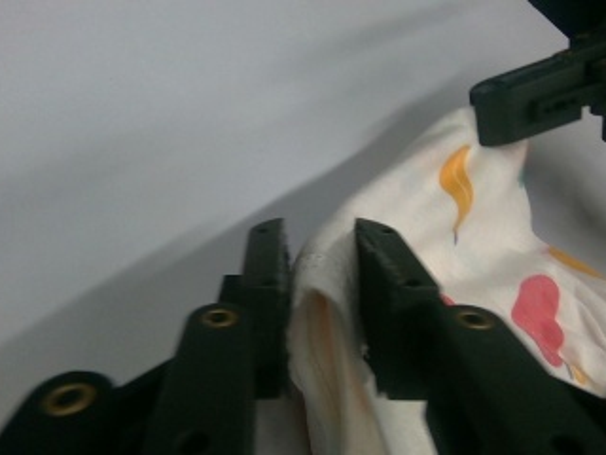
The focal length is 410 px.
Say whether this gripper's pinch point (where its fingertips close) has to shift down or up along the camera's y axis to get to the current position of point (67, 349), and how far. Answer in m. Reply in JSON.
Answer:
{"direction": "down", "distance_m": 0.025}

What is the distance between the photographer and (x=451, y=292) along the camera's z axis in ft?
0.50

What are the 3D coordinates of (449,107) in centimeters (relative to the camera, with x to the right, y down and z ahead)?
(8.7, -7.2, 25.0)

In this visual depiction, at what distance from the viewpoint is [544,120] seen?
6.72 inches

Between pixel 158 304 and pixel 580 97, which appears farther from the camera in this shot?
pixel 580 97

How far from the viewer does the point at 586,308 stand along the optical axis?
0.580 ft

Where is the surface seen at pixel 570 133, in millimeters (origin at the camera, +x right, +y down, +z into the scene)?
(193, -68, 303)

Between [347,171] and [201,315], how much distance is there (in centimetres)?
12.9

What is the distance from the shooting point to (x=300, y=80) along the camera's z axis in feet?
0.67

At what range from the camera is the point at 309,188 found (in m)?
0.17

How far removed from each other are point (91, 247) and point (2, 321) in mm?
30

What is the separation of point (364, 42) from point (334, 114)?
0.244ft

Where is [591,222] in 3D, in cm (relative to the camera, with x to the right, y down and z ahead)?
(17.4, -0.3, 25.4)

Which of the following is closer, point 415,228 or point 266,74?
point 415,228

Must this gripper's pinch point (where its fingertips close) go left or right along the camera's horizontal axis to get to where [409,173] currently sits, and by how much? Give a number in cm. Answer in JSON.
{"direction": "right", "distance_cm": 3.3}

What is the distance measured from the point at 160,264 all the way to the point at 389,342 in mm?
81

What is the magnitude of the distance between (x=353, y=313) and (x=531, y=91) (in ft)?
0.44

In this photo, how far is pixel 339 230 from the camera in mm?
100

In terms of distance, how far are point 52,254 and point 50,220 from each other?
0.01 meters

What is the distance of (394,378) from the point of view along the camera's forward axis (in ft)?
0.24

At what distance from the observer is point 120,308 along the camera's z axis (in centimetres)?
11.7

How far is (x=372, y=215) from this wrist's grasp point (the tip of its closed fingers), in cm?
2.0

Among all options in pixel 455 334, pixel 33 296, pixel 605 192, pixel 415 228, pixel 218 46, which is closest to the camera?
pixel 455 334

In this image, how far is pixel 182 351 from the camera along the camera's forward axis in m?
0.06

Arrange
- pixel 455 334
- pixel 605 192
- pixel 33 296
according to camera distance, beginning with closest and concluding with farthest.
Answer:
1. pixel 455 334
2. pixel 33 296
3. pixel 605 192

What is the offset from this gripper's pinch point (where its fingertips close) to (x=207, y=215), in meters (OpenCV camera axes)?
(-0.038, -0.012, 0.031)

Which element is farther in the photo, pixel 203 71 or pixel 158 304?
pixel 203 71
